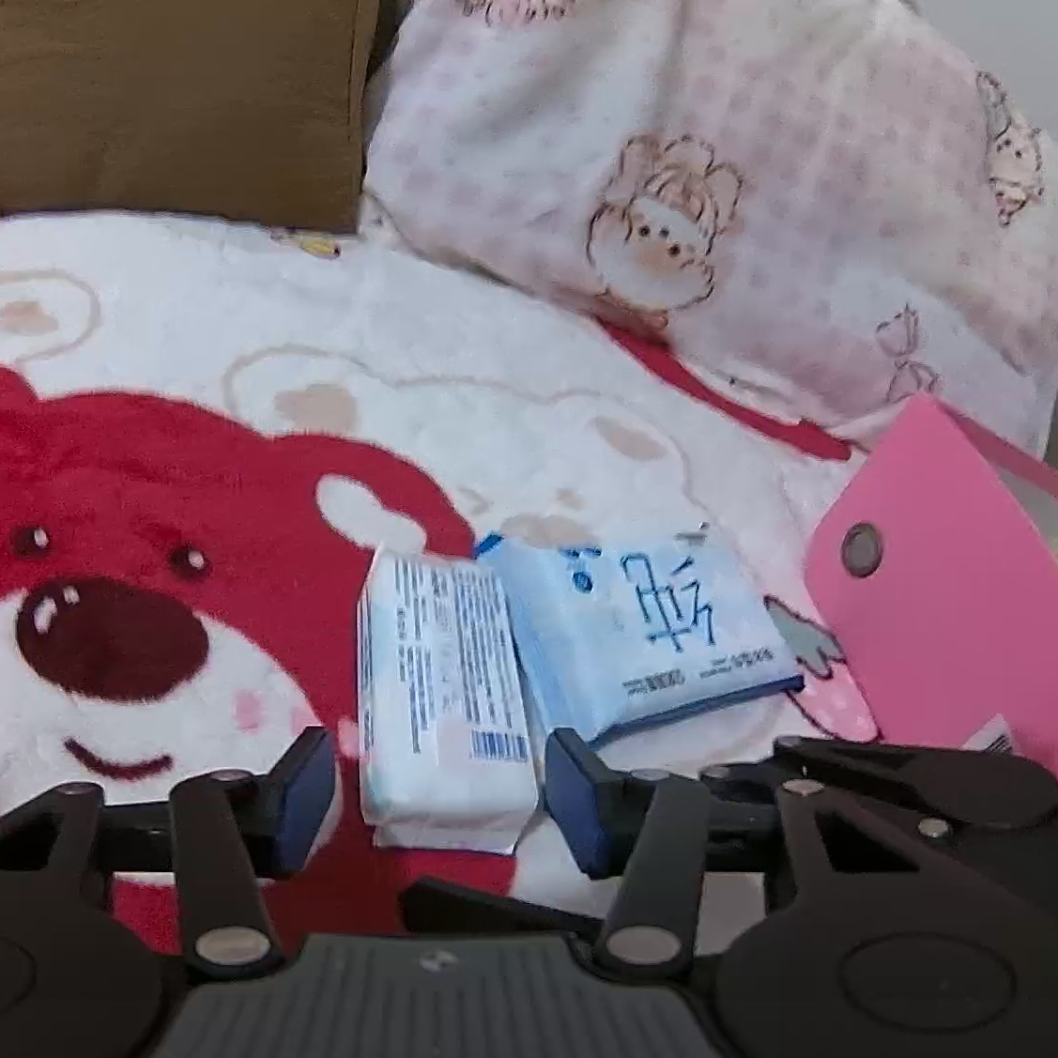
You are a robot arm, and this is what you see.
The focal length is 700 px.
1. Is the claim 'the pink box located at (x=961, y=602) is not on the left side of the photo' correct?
yes
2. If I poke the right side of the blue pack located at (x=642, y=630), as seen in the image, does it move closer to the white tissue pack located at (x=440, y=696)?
yes
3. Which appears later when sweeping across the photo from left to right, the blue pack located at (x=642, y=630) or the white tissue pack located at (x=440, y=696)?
the blue pack
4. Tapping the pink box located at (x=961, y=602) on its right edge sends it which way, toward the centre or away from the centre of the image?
toward the centre
